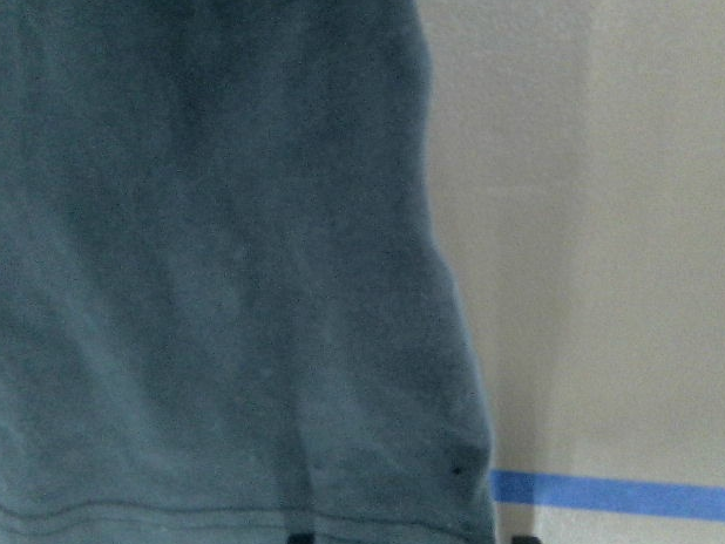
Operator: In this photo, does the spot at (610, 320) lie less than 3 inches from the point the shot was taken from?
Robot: No.
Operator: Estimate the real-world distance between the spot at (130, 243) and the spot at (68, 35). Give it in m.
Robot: Approx. 0.052 meters.
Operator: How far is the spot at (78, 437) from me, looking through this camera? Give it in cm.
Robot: Approx. 16.5 centimeters.
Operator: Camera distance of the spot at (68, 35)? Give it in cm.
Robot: Approx. 13.1 centimeters.
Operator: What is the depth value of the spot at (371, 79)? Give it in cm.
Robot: Approx. 12.3 centimeters.
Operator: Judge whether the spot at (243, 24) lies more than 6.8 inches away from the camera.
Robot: No.
